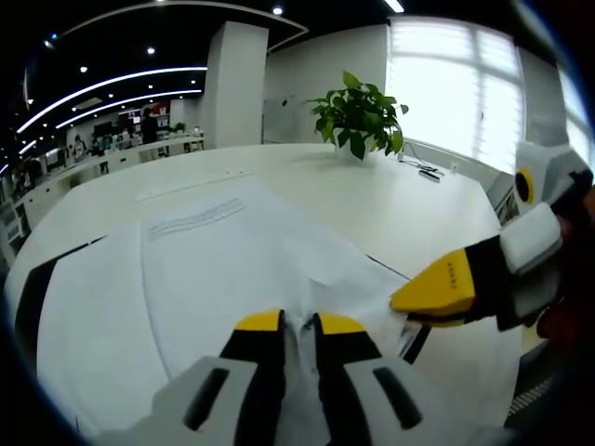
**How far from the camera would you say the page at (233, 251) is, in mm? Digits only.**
173

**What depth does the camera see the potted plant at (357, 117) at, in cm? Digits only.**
59.3

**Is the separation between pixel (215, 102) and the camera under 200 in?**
Yes.

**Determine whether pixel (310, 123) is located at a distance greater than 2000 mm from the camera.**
Yes.

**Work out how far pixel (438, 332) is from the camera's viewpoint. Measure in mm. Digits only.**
107

